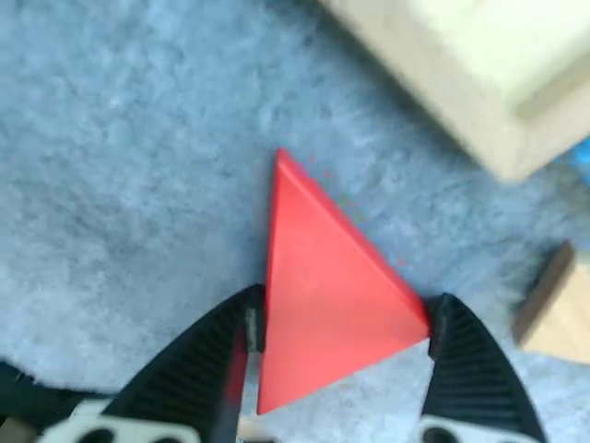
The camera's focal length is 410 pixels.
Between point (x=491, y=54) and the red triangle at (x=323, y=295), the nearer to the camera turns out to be point (x=491, y=54).
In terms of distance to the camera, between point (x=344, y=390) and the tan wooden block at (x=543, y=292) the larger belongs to point (x=344, y=390).
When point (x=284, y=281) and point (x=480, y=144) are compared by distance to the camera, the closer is point (x=480, y=144).
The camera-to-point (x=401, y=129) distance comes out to 8.7 cm.
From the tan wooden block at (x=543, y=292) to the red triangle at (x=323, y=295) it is 5.5 cm.
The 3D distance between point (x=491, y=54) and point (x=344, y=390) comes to 11.1 cm.
